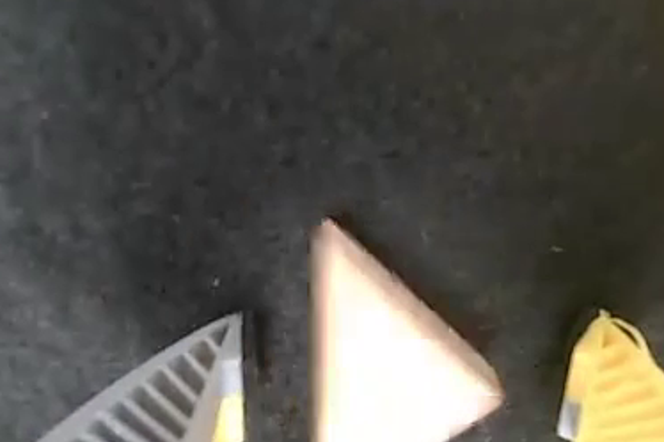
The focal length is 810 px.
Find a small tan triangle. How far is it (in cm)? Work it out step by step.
Pixel: (387, 394)
Endpoints: (311, 370), (494, 370)
Size in pixels = 494 - 311 = 183 px
Real size ≈ 2.6 cm
Distance from the camera = focal length * real size / size in pixels = 810 * 2.6 / 183 = 11.5 cm
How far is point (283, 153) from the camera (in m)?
0.101
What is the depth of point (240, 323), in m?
0.110
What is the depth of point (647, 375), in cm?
10.4
